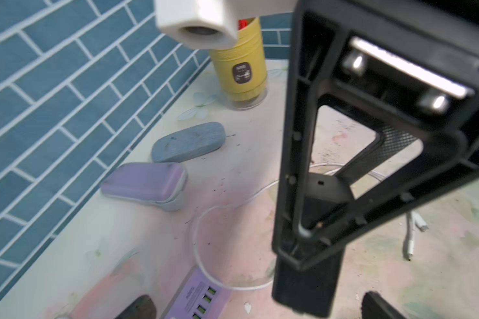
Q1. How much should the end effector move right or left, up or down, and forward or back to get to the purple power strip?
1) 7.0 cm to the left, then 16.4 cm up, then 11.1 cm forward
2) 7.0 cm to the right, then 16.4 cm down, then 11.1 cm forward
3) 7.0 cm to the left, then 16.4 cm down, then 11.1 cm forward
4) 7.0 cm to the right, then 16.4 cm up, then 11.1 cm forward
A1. 3

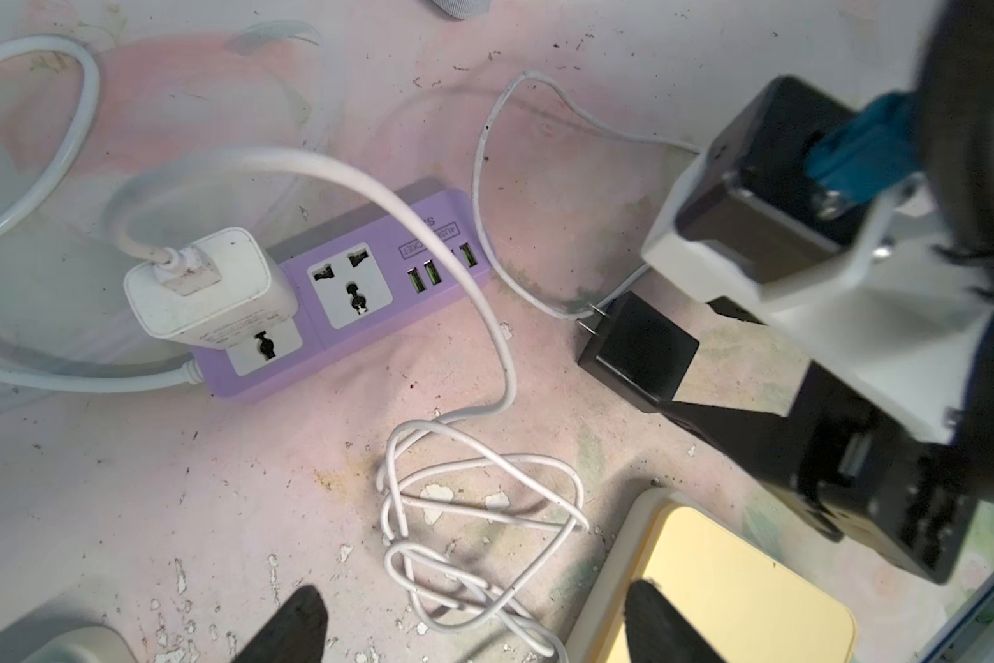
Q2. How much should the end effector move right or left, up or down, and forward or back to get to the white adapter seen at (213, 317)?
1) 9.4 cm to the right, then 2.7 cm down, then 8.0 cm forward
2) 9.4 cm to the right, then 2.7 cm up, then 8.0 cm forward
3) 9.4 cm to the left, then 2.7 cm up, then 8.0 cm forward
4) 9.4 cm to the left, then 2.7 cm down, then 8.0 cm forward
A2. 3

